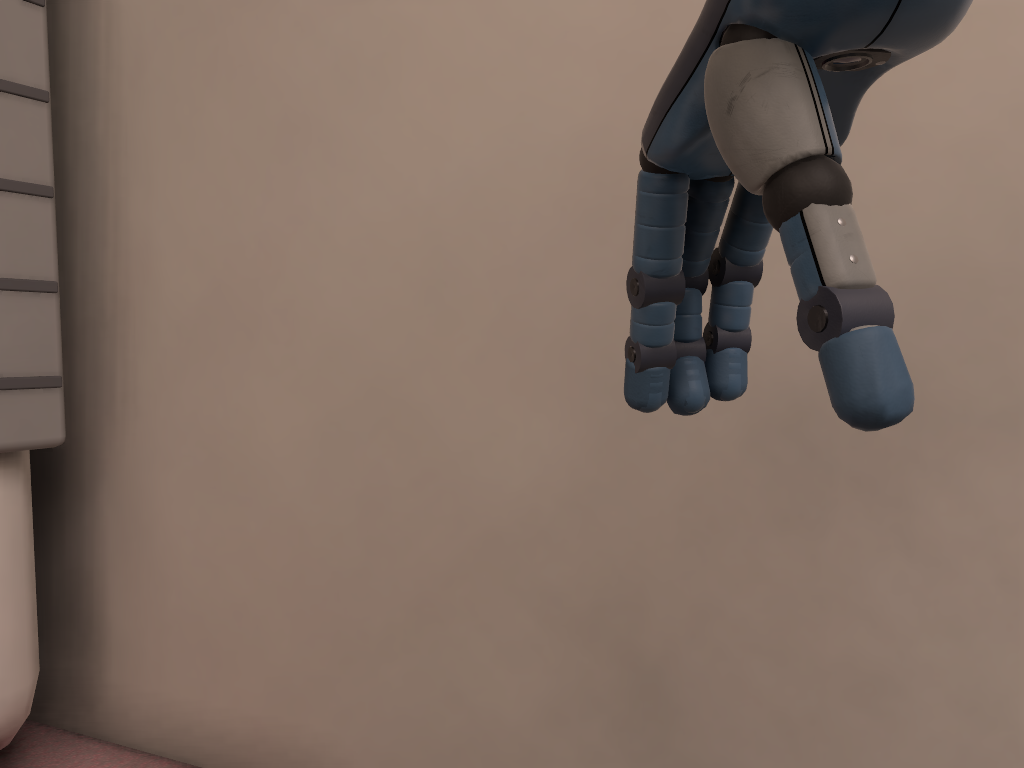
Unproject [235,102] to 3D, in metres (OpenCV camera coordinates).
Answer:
(-0.177, -0.180, 0.578)

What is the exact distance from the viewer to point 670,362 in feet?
0.91

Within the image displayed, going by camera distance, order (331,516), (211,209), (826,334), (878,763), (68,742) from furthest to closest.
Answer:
(68,742) > (211,209) > (331,516) > (878,763) > (826,334)

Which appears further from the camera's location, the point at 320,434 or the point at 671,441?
the point at 320,434

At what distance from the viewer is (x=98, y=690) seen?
2.198 ft

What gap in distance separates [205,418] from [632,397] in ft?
1.32

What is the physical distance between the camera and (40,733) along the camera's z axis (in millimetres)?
679

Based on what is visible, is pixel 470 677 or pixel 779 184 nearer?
pixel 779 184

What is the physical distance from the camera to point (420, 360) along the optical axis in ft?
1.69

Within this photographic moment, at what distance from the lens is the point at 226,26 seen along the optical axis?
0.58 metres

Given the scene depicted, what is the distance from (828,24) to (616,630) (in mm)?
335

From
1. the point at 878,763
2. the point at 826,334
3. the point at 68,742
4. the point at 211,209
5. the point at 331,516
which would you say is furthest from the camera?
the point at 68,742

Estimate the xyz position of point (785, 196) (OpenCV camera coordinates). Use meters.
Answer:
(0.059, -0.040, 0.195)

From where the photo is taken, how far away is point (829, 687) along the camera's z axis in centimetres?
40.9

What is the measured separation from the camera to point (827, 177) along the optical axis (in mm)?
193

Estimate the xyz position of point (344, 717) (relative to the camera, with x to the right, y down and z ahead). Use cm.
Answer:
(-10.2, 20.4, 55.2)

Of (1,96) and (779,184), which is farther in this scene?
(1,96)

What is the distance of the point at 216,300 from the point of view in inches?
23.37

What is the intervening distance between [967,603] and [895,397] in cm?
24.7

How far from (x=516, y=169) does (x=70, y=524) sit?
44.7 cm

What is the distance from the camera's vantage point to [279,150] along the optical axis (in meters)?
0.56

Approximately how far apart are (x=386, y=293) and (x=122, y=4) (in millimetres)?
307
